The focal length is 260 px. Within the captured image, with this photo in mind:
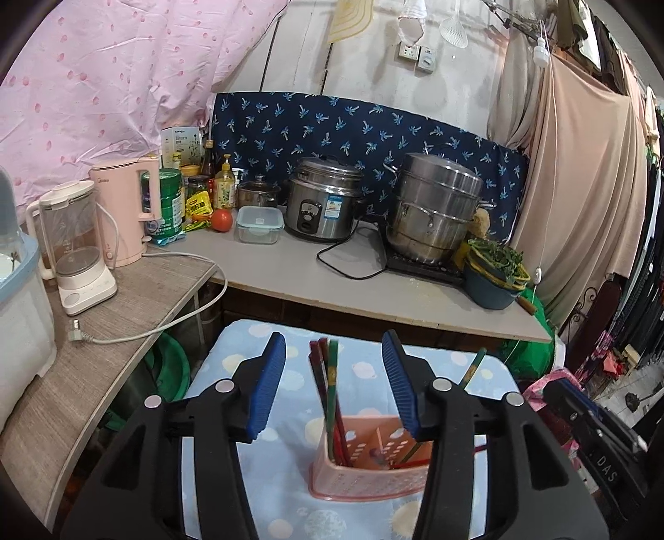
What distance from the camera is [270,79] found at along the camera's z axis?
2.978 feet

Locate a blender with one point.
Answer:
(75, 249)

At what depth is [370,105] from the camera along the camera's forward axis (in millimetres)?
856

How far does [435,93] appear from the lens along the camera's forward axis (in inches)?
35.18

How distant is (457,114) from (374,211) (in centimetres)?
63.7

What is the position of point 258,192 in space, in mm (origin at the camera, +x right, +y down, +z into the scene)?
(-283, -295, 915)

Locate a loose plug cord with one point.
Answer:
(100, 340)

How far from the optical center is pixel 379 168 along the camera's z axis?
3.240 feet

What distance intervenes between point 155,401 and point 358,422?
22.1 centimetres

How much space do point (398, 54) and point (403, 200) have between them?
2.494ft

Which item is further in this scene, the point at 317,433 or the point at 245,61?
the point at 245,61

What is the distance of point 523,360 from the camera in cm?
74.3

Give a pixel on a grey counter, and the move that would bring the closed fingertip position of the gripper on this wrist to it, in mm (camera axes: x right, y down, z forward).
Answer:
(332, 287), offset (0, 9, 507)

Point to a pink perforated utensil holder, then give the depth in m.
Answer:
(369, 478), 0.183 m

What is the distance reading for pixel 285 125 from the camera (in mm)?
927

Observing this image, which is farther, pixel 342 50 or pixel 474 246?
pixel 342 50

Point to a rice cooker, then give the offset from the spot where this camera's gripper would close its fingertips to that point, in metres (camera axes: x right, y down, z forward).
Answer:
[322, 200], offset (-0.033, -0.250, 0.642)

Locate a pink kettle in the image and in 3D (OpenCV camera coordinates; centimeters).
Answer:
(129, 208), at (-46.5, -14.0, 43.3)

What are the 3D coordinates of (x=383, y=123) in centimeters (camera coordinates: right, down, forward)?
(20.1, -58.1, 88.9)

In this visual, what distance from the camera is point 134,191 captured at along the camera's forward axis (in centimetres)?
43.2

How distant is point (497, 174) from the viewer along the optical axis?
0.888m

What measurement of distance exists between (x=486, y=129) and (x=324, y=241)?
98.1cm

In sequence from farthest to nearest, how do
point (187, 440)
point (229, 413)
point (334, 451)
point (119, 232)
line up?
1. point (119, 232)
2. point (187, 440)
3. point (334, 451)
4. point (229, 413)
